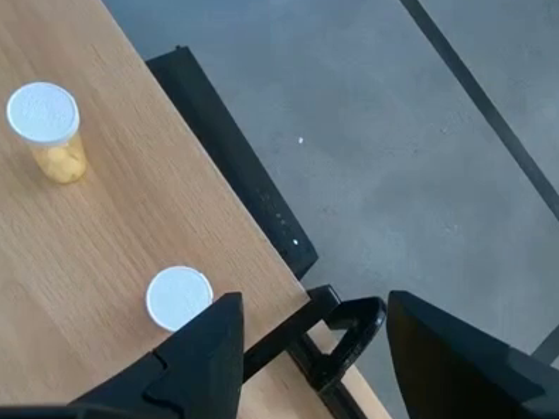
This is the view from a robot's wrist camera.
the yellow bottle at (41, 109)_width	0.023 m.
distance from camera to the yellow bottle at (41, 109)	0.184 m.
